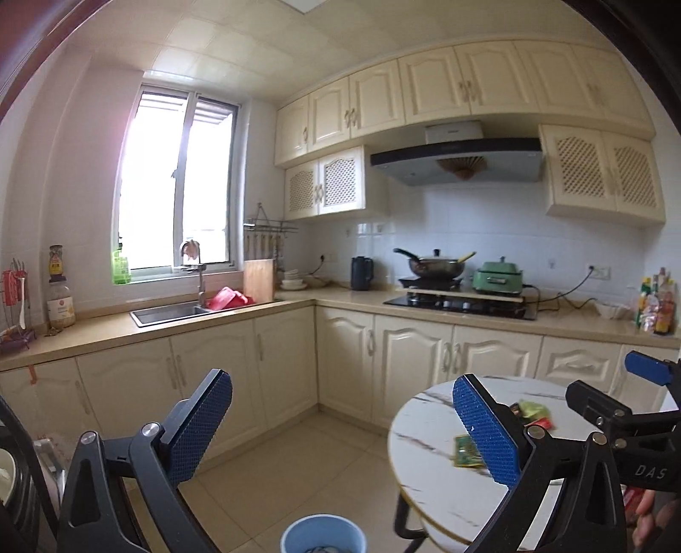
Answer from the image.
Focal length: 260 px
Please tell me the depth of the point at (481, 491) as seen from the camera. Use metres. 0.239 m, roughly.
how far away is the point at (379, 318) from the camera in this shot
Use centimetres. The depth is 139.3 cm.
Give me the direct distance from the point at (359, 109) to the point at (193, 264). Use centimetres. 146.7 cm or so.
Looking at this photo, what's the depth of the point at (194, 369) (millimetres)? Its depth is about 1042 mm.
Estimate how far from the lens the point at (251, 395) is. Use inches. Looks like 51.8 in.
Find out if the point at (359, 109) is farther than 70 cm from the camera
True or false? true
